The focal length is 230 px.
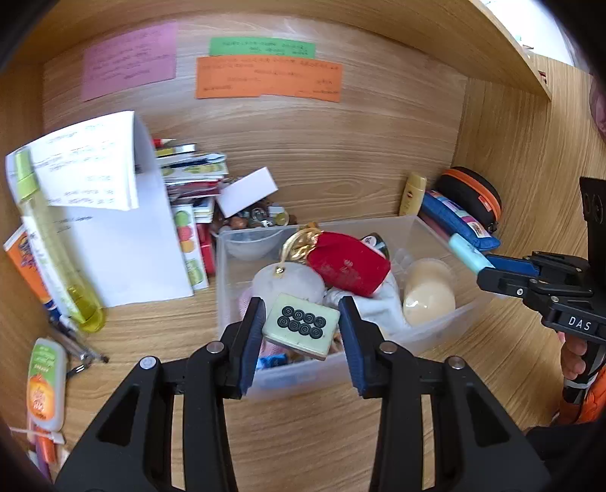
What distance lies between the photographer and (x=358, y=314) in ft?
0.328

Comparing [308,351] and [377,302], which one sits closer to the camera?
[308,351]

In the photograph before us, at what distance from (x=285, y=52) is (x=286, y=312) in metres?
0.319

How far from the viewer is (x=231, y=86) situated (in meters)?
0.245

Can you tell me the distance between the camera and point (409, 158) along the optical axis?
16.00 inches

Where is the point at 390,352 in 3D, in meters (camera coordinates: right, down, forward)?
(0.031, 0.039, 0.073)

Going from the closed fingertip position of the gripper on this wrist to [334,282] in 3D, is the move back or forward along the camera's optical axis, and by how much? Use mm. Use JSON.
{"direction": "forward", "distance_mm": 78}

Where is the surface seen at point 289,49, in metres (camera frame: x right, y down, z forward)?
(-0.018, -0.265, 0.233)

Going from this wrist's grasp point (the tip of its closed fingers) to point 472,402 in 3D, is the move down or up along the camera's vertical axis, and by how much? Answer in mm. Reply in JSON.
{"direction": "down", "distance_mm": 16}

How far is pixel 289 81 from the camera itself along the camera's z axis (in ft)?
0.870

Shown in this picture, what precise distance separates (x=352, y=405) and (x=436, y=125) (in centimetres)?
50.1

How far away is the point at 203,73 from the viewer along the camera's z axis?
0.720ft

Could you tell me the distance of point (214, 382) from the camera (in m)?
0.062

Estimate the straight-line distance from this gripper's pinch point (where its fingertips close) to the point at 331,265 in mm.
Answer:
71

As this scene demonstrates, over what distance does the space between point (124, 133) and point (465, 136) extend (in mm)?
579

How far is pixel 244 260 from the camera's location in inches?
11.09

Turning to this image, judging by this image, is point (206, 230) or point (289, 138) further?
point (289, 138)

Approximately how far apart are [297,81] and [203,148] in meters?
0.161

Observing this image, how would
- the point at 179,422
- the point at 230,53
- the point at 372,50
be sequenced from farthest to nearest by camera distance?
the point at 372,50 > the point at 230,53 > the point at 179,422

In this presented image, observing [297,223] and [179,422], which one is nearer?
[179,422]

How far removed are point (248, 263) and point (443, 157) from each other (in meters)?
0.468

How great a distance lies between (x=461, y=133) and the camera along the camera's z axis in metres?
0.392

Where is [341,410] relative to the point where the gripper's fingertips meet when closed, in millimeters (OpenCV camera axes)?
(33, 107, 30)

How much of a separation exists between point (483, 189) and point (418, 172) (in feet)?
0.482

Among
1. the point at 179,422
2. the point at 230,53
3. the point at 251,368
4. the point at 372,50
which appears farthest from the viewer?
the point at 372,50

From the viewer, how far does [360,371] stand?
7.1 cm

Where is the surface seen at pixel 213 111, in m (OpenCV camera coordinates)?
(-0.119, -0.177, 0.257)
